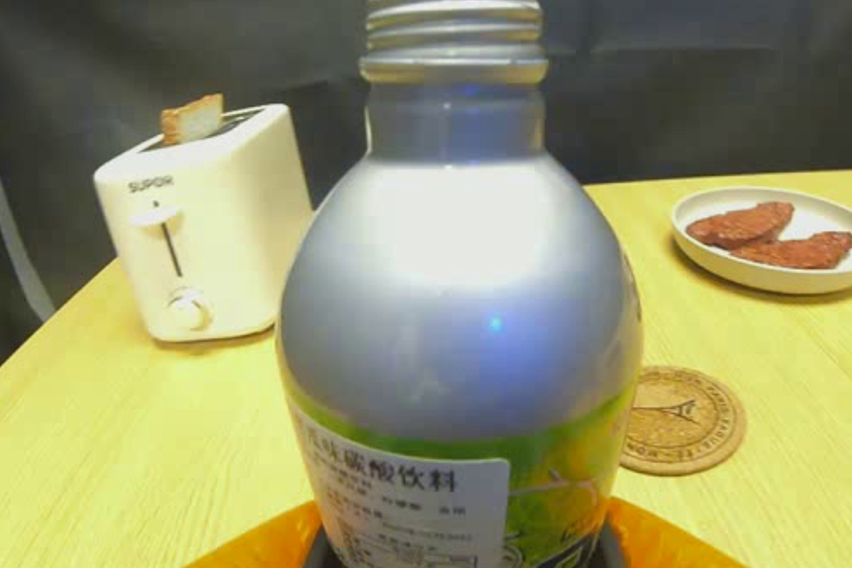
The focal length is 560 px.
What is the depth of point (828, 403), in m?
0.274
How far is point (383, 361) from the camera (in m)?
0.073
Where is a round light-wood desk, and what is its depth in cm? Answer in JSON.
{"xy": [73, 482], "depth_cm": 26.4}
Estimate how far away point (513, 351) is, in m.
0.072
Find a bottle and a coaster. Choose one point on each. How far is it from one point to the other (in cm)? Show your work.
Bottle: pixel (461, 327), depth ≈ 7.2 cm
Coaster: pixel (680, 420), depth ≈ 27.7 cm
Offset across the image ≈ 13.8 cm
Depth offset = 27.7 - 7.2 = 20.5 cm
Straight-line distance = sqrt(offset across the image^2 + depth offset^2) = sqrt(13.8^2 + 20.5^2) = 24.7 cm
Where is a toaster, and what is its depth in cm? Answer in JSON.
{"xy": [206, 223], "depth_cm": 34.5}
